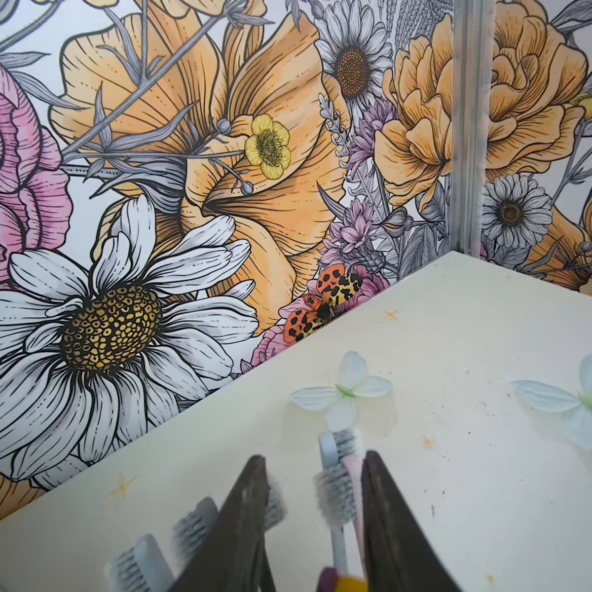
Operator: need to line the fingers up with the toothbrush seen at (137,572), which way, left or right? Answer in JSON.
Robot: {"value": "left"}
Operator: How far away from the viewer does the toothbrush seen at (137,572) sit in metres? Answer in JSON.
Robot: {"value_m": 0.117}
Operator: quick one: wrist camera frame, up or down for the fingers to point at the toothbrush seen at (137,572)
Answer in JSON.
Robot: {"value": "down"}
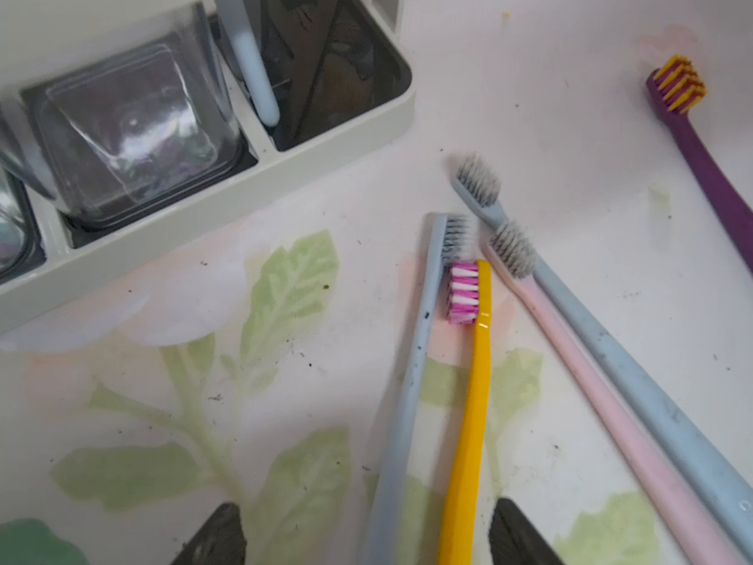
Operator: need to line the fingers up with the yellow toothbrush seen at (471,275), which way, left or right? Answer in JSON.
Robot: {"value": "right"}
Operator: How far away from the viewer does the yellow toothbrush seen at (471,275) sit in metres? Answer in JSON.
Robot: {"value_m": 0.154}
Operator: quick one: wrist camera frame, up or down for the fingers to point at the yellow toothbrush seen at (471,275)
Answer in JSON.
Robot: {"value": "up"}
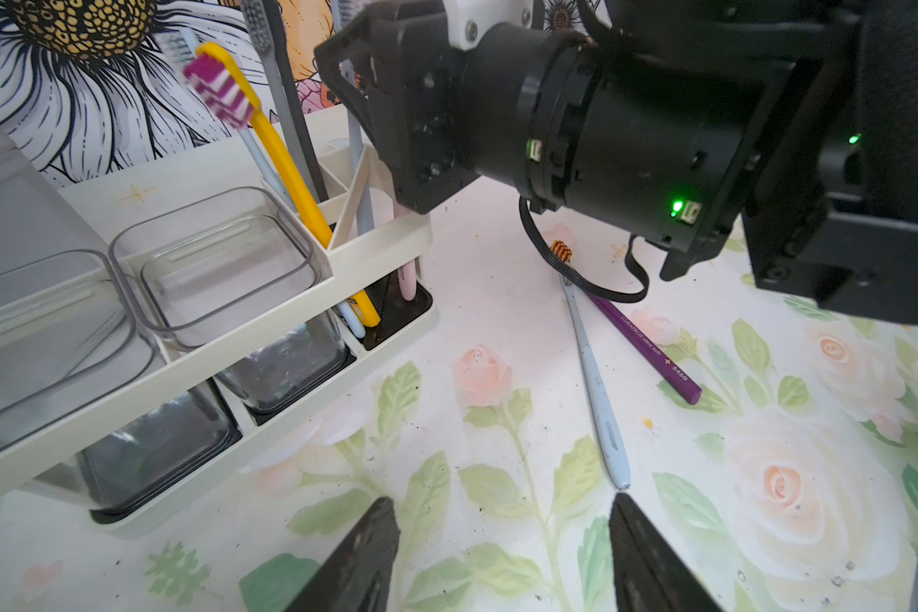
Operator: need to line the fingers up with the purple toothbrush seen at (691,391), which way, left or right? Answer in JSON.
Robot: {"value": "right"}
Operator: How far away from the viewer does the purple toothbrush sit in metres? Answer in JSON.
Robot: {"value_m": 0.280}
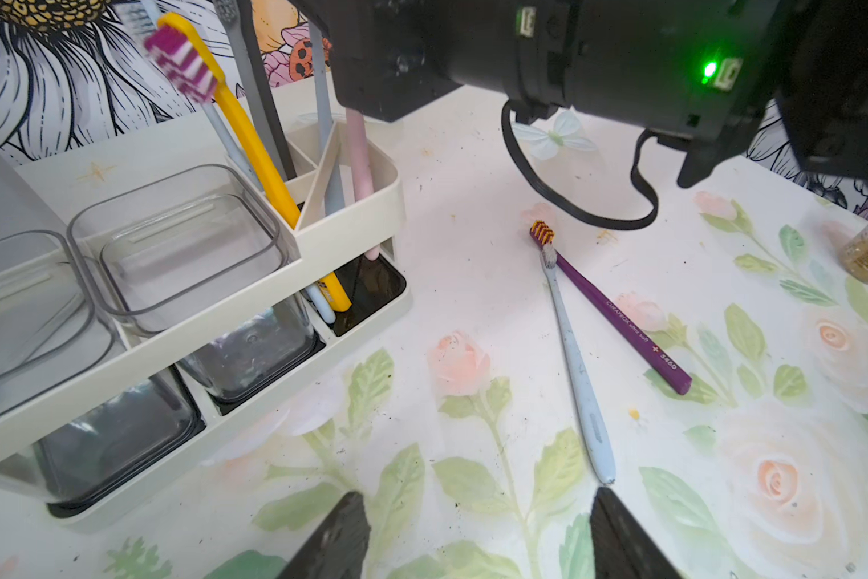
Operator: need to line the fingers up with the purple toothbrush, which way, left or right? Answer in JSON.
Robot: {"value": "right"}
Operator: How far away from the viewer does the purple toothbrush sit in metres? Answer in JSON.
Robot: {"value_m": 0.283}
